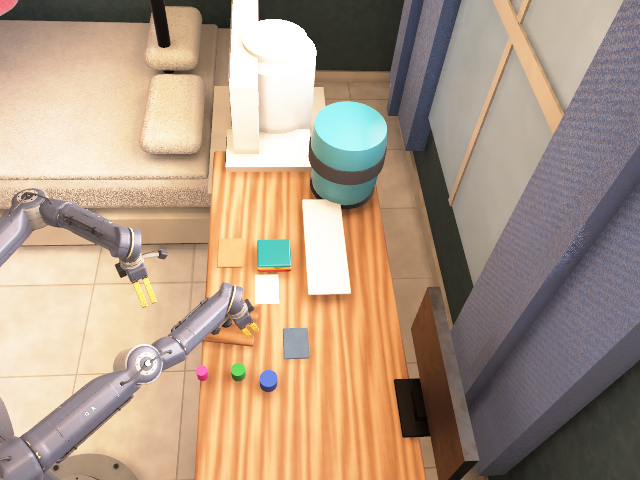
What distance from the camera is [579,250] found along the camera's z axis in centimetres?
144.9

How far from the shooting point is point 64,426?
1.311 meters

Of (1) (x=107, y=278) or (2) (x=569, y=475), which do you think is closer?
(2) (x=569, y=475)

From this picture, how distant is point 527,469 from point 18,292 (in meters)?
2.512

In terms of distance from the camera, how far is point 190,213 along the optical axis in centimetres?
298.9

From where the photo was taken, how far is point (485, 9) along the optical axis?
2.305 metres

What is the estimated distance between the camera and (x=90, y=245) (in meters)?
3.140

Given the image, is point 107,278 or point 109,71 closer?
point 107,278

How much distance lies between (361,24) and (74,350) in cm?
264.4

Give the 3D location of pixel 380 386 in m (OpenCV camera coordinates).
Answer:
(0.207, 0.502, 1.966)

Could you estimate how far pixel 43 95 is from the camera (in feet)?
10.132

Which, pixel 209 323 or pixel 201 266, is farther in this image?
pixel 201 266

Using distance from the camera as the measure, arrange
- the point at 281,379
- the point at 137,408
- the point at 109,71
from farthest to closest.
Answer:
the point at 109,71 → the point at 137,408 → the point at 281,379

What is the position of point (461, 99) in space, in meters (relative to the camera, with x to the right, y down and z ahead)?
(0.641, -0.636, 2.599)

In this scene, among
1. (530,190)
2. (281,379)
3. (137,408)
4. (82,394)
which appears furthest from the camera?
(137,408)

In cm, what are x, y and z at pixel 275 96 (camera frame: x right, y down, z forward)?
(-19.1, -61.7, 246.8)

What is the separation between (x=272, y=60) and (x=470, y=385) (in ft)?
4.946

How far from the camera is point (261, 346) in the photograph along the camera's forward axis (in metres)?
2.026

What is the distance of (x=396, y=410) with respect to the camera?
1.919 metres

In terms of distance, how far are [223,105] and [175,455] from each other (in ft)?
5.578

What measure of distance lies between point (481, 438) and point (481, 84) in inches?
55.47

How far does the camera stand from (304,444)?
1831 millimetres

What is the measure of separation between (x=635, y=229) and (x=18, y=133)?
280.9cm
